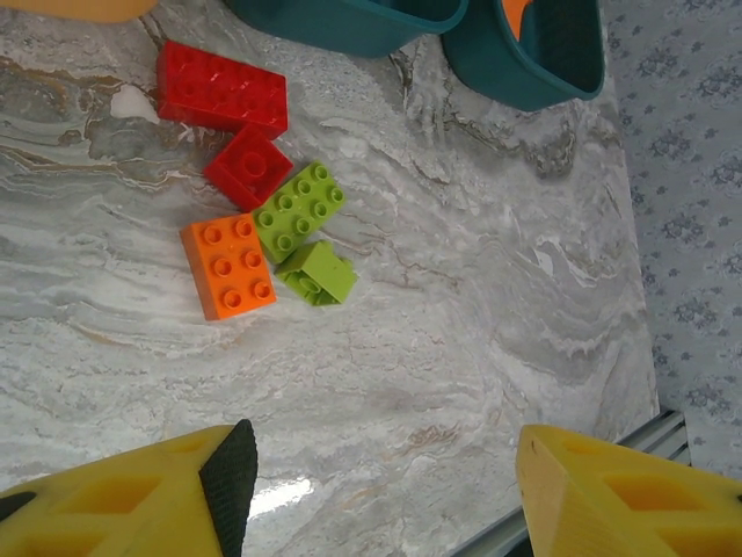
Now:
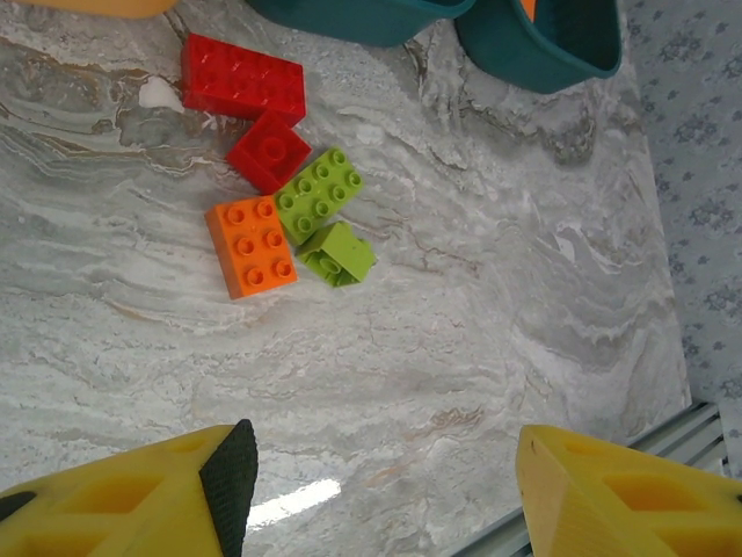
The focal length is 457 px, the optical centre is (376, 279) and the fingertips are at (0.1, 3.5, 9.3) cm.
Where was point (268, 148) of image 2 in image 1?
[248, 163]
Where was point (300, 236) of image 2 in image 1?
[280, 254]
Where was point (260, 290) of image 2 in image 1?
[237, 313]
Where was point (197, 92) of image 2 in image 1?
[174, 102]
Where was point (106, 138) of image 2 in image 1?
[73, 150]
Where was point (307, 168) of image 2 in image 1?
[288, 184]
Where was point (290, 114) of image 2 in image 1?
[271, 127]
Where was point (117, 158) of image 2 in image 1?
[86, 172]
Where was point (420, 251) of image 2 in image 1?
[401, 267]
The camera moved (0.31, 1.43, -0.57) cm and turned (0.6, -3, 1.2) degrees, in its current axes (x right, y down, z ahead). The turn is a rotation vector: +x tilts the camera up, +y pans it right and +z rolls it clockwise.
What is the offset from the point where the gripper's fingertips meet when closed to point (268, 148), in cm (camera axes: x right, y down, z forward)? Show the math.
Same point in image 1: (248, 163)
Lens distortion: small
With the camera's turn undone = (248, 163) rotated by (-0.6, 3, -1.2) degrees = (271, 172)
Disparity in y = 172 − 148 = 24 px
Pixels from centre = 172 − 279 = -107 px
Depth = (focal length × move down − pixels from centre × move ahead) ÷ disparity = (457 × 1.43 − (-107) × (-0.57)) ÷ 24 = (653.51 − 60.99) ÷ 24 = 592.52 ÷ 24 = 24.7 cm
Right of the camera = (x − centre x) × depth ÷ focal length = (268 − 376) × 24.7 ÷ 457 = -5.8 cm
Down from the camera = (y − centre y) × depth ÷ focal length = (148 − 279) × 24.7 ÷ 457 = -7.1 cm
From the fingertips = (right, down, depth) − fingertips = (-5.8, -7.1, 24.7) − (0.1, 3.5, 9.3) = (-5.9, -10.6, 15.4) cm
Is that point where the fingertips would close? no
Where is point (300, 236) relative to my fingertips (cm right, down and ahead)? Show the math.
Same point in image 1: (280, 254)
Lens distortion: small
With the camera's turn undone = (280, 254) rotated by (-0.6, 3, -1.2) degrees = (304, 261)
Disparity in y = 261 − 236 = 25 px
Pixels from centre = 261 − 279 = -18 px
Depth = (focal length × move down − pixels from centre × move ahead) ÷ disparity = (457 × 1.43 − (-18) × (-0.57)) ÷ 25 = (653.51 − 10.26) ÷ 25 = 643.25 ÷ 25 = 25.7 cm
Right of the camera = (x − centre x) × depth ÷ focal length = (300 − 376) × 25.7 ÷ 457 = -4.3 cm
Down from the camera = (y − centre y) × depth ÷ focal length = (236 − 279) × 25.7 ÷ 457 = -2.4 cm
From the fingertips = (right, down, depth) − fingertips = (-4.3, -2.4, 25.7) − (0.1, 3.5, 9.3) = (-4.4, -5.9, 16.4) cm
Is that point where the fingertips would close? no
